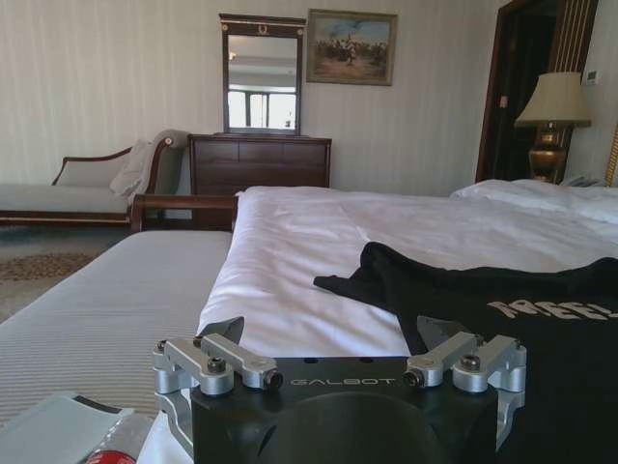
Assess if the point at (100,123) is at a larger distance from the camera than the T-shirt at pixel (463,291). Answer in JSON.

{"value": true}

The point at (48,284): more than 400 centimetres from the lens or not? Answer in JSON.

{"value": false}

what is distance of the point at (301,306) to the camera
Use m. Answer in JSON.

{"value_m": 0.498}

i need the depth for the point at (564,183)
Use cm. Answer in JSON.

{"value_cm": 232.7}

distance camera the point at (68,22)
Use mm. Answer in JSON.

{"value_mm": 3190}

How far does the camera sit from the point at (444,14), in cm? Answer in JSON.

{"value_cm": 347.6}

